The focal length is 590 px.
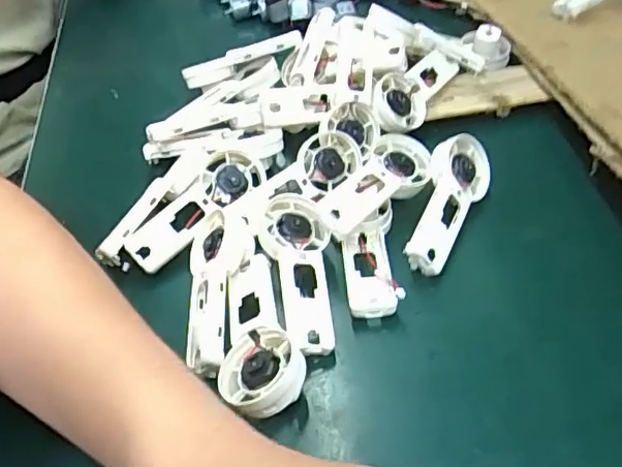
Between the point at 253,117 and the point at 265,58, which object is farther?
the point at 265,58

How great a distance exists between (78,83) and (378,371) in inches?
13.61

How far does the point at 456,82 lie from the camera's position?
425 millimetres

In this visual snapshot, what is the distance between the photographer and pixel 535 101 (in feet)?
1.353

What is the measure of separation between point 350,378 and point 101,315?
0.123m

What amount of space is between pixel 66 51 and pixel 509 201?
37.9 centimetres

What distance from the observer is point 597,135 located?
35.5cm

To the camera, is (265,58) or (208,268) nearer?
(208,268)

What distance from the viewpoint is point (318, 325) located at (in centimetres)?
28.7

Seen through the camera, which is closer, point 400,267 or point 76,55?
point 400,267

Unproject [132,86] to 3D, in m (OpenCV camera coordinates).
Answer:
(-0.147, -0.121, 0.483)

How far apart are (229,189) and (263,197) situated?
0.074ft

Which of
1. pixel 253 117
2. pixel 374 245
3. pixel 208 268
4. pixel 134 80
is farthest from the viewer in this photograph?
pixel 134 80

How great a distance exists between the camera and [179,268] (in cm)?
33.2

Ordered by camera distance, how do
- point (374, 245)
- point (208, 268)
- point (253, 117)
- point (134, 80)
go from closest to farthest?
point (208, 268)
point (374, 245)
point (253, 117)
point (134, 80)

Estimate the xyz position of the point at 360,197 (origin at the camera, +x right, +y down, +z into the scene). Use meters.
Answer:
(0.027, -0.020, 0.327)

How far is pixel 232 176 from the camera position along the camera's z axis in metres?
0.352

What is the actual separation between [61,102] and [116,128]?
1.81 inches

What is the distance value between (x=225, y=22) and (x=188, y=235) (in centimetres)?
28.5

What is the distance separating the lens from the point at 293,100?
37.7 cm

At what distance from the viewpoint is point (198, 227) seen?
1.099ft

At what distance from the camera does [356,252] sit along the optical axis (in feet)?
1.110

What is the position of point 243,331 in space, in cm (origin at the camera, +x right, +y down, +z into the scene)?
(-3.3, 4.7, 28.1)
